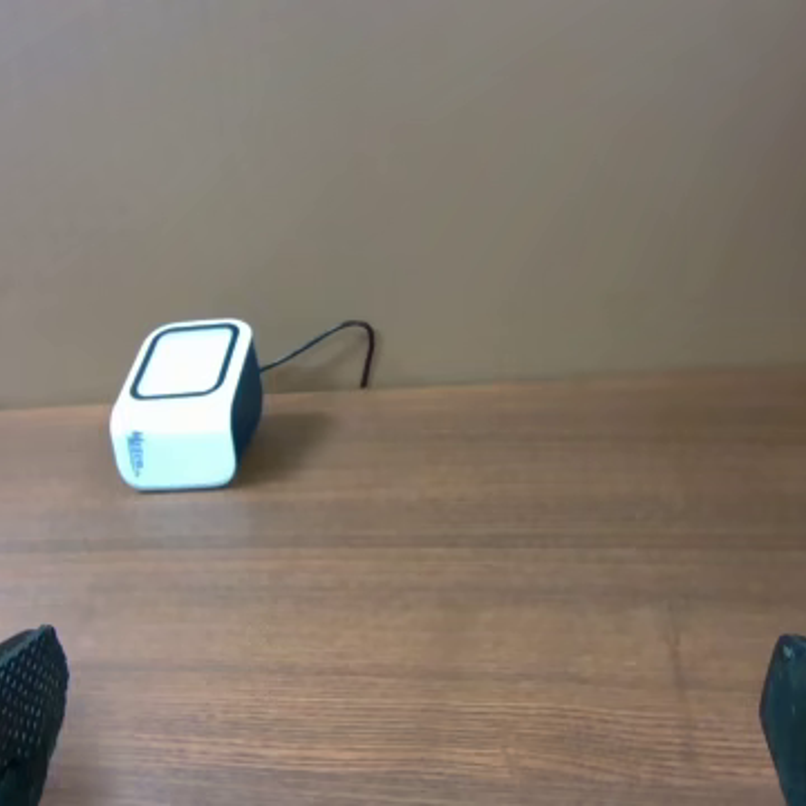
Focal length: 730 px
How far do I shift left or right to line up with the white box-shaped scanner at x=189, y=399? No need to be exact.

Left 16cm.

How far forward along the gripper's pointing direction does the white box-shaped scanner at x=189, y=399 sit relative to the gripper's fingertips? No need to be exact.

39cm.

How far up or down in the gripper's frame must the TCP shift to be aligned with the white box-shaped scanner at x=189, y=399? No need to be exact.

Down 14cm.

